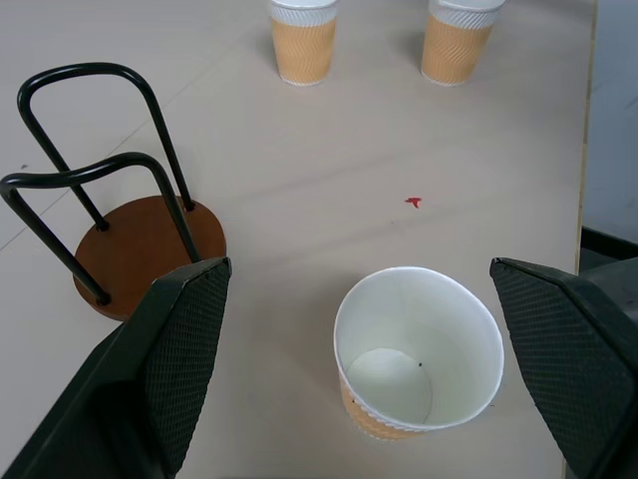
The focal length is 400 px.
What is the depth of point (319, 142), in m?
0.372
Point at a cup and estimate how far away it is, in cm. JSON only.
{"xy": [302, 22], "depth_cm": 35.7}
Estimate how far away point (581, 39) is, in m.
0.468
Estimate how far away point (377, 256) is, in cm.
29.7
